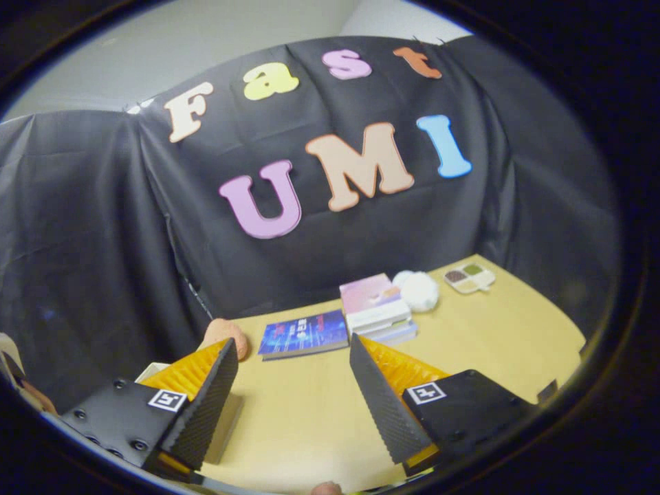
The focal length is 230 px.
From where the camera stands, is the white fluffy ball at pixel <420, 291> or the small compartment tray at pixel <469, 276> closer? The white fluffy ball is closest.
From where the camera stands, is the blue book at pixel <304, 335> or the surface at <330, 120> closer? The blue book at pixel <304, 335> is closest.
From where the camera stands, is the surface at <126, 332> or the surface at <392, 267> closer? The surface at <126, 332> is closest.
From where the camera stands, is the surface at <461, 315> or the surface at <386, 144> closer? The surface at <461, 315> is closest.
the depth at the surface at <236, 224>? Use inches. Roughly 36.0 in from the viewpoint.
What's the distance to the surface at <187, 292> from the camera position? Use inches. About 35.4 in from the camera.
